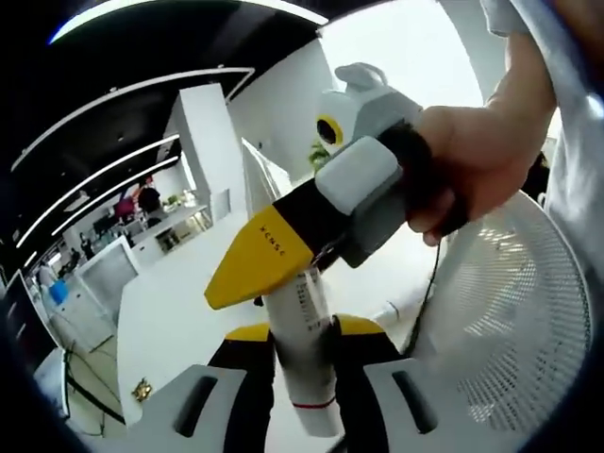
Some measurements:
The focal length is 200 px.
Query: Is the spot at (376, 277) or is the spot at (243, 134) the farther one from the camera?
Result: the spot at (243, 134)
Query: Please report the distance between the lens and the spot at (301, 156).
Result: 308.8 cm
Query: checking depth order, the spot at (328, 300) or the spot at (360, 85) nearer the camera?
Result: the spot at (360, 85)
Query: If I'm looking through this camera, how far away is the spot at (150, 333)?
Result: 36.8 cm
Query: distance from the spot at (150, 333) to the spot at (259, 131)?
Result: 367.3 cm
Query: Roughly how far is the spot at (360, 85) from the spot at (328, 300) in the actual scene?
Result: 34.6 cm
